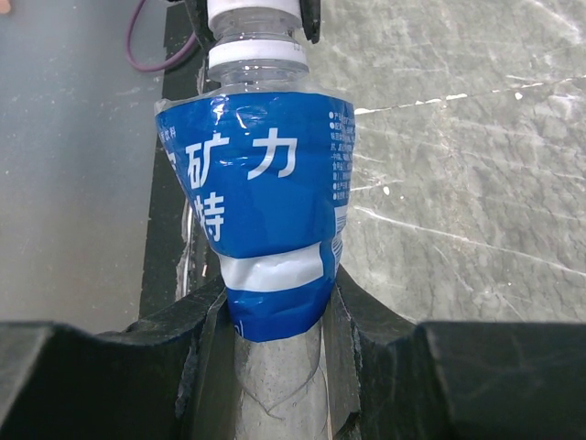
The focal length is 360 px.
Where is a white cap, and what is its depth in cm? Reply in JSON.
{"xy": [244, 49], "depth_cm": 10.1}
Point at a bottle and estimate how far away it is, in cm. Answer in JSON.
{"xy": [259, 147], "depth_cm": 8.8}
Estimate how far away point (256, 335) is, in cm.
9.5
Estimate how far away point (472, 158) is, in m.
0.313
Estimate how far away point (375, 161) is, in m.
0.338
